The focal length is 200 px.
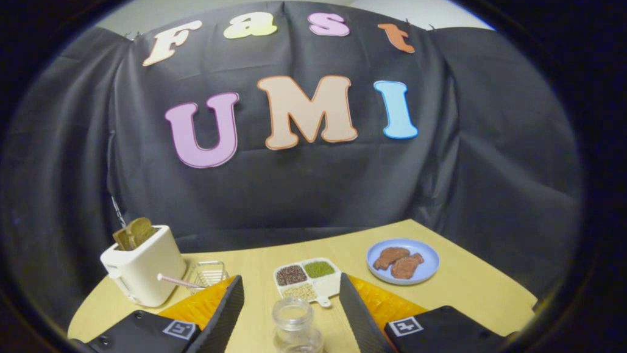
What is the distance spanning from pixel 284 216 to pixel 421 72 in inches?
42.14

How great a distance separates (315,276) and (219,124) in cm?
61.0

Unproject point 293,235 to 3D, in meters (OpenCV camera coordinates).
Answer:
(-0.072, 0.245, 0.701)

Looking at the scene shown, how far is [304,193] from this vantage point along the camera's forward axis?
2.294ft

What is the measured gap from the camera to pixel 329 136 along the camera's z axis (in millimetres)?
707

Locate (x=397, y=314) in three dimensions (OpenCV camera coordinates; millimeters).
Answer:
(46, 78, 72)

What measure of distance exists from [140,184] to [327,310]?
30.11 inches

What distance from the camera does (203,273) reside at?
320 mm

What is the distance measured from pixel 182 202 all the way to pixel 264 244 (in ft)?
1.154

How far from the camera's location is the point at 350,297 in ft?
0.334

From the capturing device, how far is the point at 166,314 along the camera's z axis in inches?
2.21

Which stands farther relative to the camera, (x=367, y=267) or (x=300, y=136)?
(x=300, y=136)

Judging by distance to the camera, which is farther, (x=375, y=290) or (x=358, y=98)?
(x=358, y=98)

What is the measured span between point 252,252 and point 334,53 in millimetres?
910

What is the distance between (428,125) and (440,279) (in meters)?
0.759

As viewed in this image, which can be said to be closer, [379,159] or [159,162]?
[159,162]

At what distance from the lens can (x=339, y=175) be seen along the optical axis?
72.5 centimetres

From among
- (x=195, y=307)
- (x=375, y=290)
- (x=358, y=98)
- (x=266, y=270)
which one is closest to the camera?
(x=195, y=307)

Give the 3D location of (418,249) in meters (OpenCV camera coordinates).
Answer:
(0.305, 0.222, 0.476)

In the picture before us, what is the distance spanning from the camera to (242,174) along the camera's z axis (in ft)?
2.113

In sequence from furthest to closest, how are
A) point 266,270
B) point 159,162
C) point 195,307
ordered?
point 159,162 > point 266,270 > point 195,307

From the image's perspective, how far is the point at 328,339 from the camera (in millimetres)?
222

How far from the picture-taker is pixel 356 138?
73.3 centimetres
